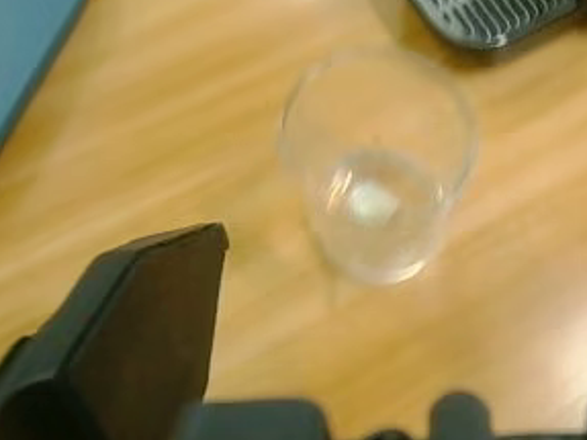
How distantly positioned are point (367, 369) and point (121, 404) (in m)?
0.195

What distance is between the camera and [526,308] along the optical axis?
27.3 centimetres

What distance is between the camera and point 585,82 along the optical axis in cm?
31.2

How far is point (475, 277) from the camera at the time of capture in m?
0.282

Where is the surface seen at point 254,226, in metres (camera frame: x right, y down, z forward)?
(-0.018, 0.003, 0.306)

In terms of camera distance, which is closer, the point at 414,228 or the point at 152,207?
the point at 414,228

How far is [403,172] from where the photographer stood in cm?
30.6

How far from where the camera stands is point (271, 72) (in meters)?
0.335

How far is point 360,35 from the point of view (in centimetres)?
33.8

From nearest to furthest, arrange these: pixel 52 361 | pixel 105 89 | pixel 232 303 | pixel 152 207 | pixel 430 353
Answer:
pixel 52 361, pixel 430 353, pixel 232 303, pixel 152 207, pixel 105 89

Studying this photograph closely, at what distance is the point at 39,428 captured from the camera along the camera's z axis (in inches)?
3.23

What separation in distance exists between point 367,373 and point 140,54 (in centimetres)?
20.1

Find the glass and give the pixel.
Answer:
(373,160)

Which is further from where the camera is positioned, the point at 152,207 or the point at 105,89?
the point at 105,89

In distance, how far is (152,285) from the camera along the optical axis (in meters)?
0.103

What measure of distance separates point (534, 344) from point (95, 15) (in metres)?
0.281

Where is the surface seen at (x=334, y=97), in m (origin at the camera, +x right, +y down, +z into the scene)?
(0.018, -0.052, 0.268)

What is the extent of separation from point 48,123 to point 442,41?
0.203 m
